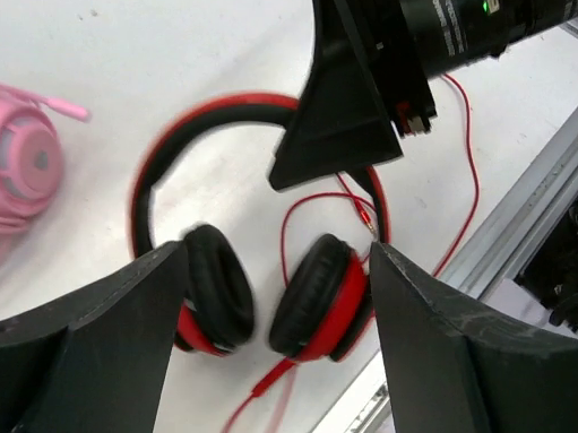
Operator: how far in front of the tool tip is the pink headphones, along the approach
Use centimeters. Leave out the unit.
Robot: 16.5
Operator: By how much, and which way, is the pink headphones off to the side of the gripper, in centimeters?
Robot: 22.5 to the left
